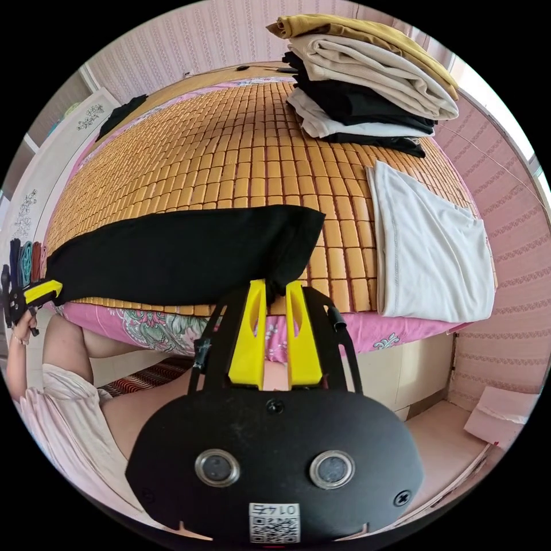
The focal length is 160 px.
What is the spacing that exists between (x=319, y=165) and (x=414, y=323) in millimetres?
315

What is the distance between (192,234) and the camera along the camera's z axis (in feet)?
0.692

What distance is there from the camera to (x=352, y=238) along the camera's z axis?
21.2 centimetres

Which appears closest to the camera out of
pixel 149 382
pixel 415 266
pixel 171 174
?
pixel 415 266

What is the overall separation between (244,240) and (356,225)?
0.544 ft

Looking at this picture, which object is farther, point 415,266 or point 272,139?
point 272,139

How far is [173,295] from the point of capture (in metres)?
0.204

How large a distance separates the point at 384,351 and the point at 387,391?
0.916 ft

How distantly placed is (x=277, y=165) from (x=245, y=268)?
0.201m

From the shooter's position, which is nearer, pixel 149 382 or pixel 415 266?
pixel 415 266

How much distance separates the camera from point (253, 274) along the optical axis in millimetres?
204

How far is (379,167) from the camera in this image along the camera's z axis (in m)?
0.210

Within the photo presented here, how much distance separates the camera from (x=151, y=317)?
0.689ft

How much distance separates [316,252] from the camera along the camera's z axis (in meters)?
0.212

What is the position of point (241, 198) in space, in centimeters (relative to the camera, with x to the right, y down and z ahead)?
(-5.6, -13.1, 23.2)

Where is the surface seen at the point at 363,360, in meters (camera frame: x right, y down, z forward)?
(0.469, 0.423, 0.738)

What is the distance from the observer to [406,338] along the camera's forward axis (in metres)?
0.211

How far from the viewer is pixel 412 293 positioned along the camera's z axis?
0.172 m

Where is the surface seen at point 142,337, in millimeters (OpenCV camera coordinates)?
(-246, 102, 221)

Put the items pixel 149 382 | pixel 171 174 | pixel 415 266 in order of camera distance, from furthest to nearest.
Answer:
pixel 149 382 → pixel 171 174 → pixel 415 266

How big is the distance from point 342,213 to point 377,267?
9.6cm

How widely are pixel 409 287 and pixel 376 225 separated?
0.103 metres
